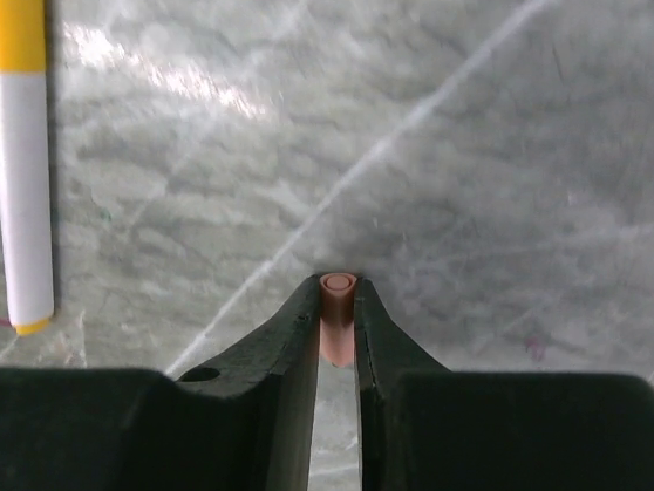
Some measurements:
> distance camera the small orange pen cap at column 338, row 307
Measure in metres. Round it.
It's roughly 0.14 m from the lens.
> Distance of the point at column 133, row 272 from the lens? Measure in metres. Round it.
Close to 0.16 m.
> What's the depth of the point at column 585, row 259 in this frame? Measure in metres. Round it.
0.14 m, roughly.
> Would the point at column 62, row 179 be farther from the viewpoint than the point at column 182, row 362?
no
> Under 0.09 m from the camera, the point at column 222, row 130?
no
